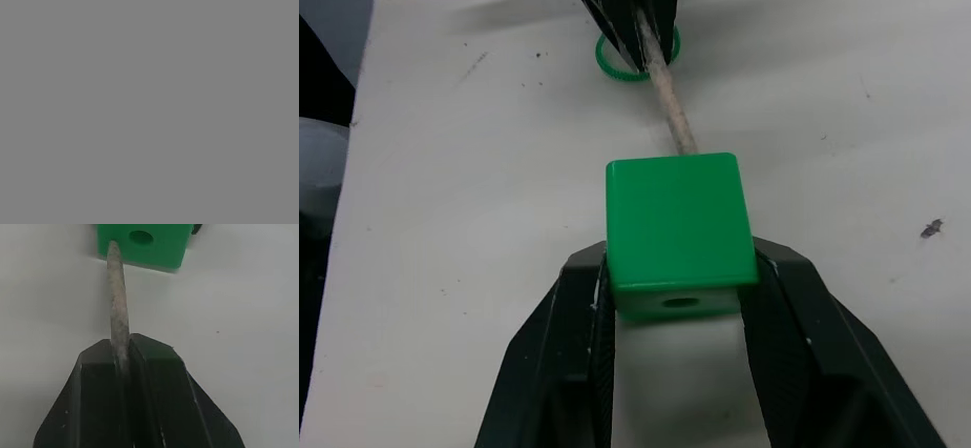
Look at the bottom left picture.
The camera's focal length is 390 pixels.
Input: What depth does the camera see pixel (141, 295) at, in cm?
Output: Around 13.0 cm.
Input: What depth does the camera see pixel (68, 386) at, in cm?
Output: Around 7.6 cm.
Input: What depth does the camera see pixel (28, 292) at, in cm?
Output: Around 12.5 cm.
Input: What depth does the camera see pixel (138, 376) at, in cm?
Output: Around 7.9 cm.
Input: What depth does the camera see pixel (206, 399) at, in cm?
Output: Around 7.3 cm.
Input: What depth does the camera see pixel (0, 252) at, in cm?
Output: Around 13.0 cm.
